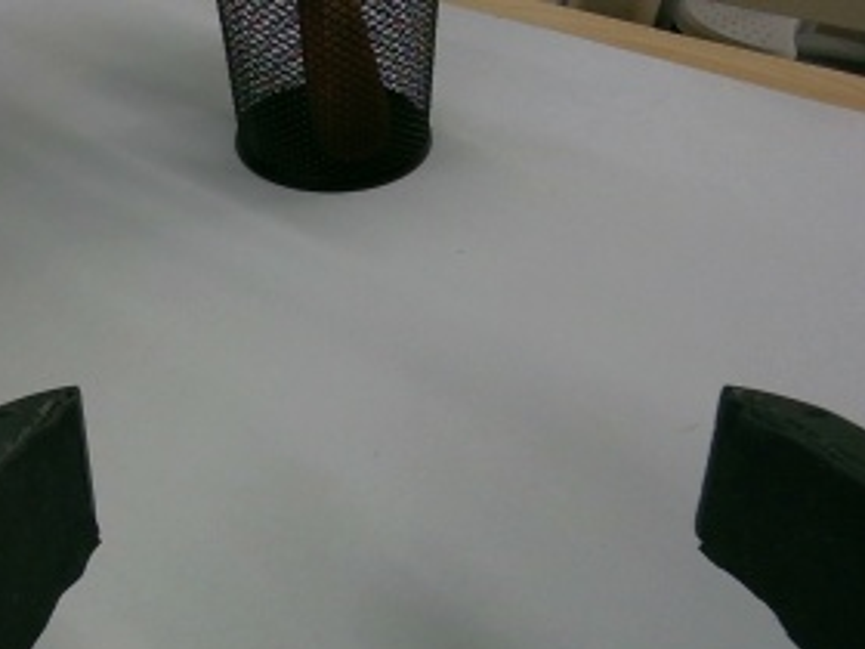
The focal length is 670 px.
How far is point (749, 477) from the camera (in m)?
0.081
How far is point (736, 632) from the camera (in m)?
0.145
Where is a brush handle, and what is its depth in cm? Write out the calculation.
Position in the image: (344, 81)
Endpoints: (306, 83), (377, 74)
Apparent size = √((377 - 306)² + (83 - 74)²) = 72 px
Physical size ≈ 2.5 cm
Distance from the camera = focal length · physical size / apparent size = 670 · 2.5 / 72 = 23.3 cm
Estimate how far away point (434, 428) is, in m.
0.185
